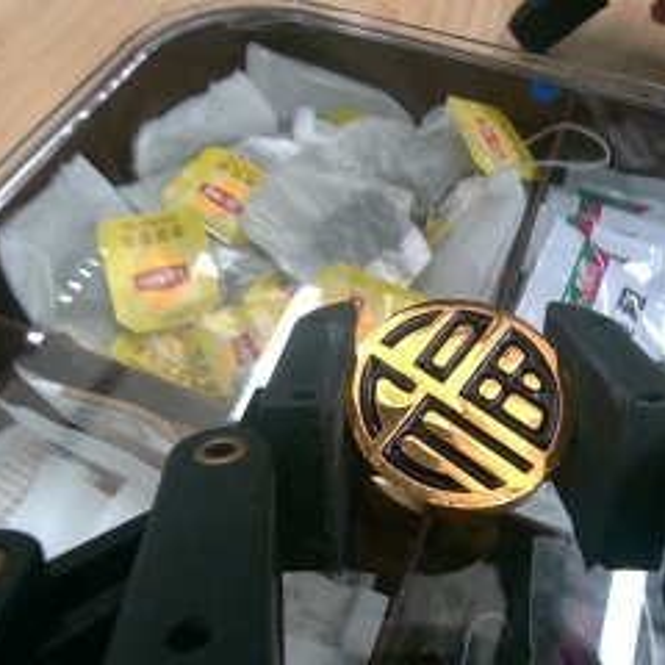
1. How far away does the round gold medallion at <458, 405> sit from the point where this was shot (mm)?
91 mm
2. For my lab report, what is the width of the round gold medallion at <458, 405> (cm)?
3.2 cm
